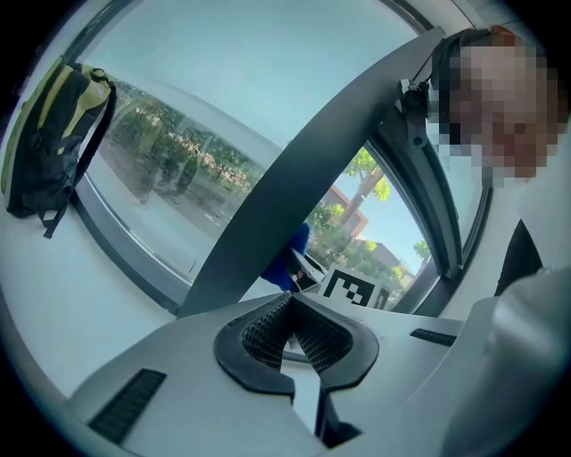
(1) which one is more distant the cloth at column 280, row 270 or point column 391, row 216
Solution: Point column 391, row 216
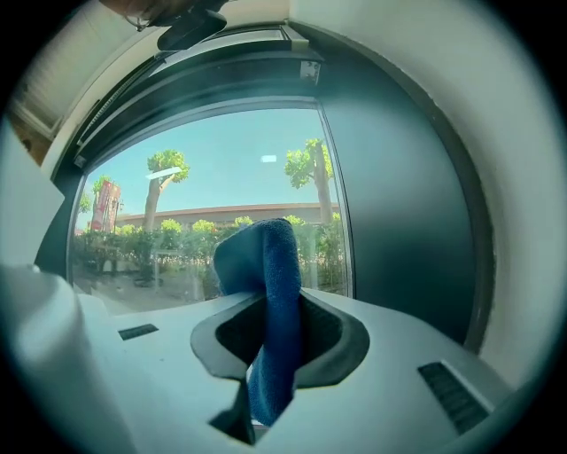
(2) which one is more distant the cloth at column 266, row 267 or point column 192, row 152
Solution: Point column 192, row 152
